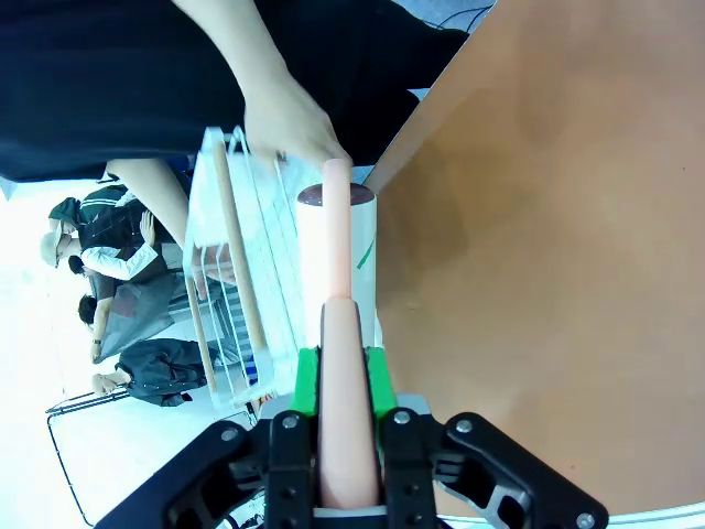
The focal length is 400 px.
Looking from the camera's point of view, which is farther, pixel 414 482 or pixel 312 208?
pixel 312 208

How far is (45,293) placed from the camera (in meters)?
3.549

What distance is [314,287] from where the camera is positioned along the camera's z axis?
199mm

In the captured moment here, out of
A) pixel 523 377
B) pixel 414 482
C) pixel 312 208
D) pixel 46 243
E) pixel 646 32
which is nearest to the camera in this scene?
pixel 414 482

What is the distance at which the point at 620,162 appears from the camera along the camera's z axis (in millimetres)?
308

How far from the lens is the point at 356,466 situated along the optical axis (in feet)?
0.327

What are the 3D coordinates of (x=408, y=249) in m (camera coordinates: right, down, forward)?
(0.085, -0.033, 0.610)

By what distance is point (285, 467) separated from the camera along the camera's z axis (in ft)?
0.293

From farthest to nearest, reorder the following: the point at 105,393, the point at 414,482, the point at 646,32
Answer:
the point at 105,393 → the point at 646,32 → the point at 414,482

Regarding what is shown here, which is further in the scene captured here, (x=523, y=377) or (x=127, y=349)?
(x=127, y=349)

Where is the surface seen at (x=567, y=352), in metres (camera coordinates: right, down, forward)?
(0.242, 0.091, 0.400)

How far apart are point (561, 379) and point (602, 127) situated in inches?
11.06

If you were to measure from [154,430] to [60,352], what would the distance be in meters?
1.677

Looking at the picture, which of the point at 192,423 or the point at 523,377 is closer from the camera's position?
the point at 523,377

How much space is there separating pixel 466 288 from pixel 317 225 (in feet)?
1.239

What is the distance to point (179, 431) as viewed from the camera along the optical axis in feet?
9.430

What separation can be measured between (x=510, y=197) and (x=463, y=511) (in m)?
0.530

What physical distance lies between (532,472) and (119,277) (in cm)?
215.1

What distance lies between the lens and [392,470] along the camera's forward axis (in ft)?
0.291

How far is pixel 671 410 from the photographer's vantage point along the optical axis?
290 mm

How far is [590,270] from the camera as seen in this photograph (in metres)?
0.361

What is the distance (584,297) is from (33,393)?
468.3cm

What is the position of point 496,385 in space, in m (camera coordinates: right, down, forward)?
(0.193, 0.153, 0.501)
